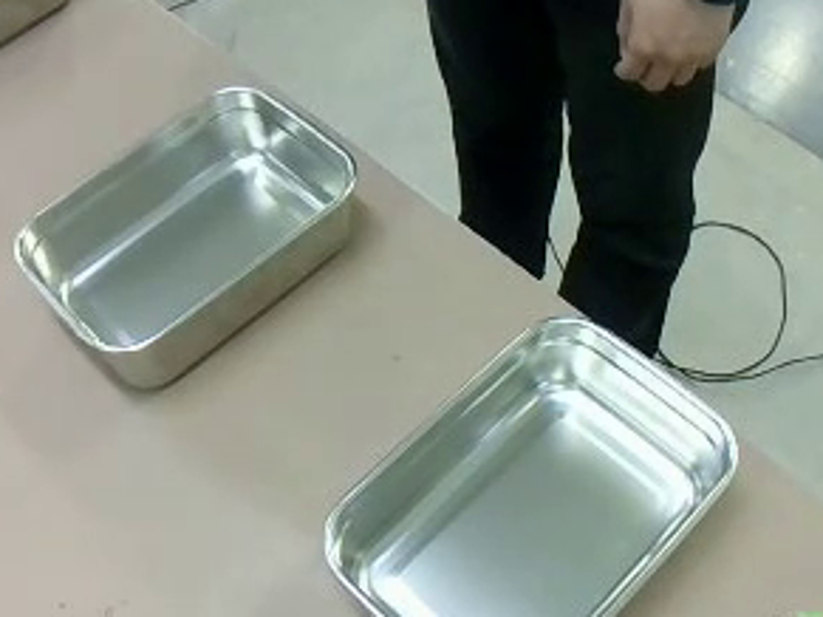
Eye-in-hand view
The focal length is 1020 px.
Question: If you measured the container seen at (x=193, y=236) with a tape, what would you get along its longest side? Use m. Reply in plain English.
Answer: In real life, the container seen at (x=193, y=236) is about 0.191 meters long.

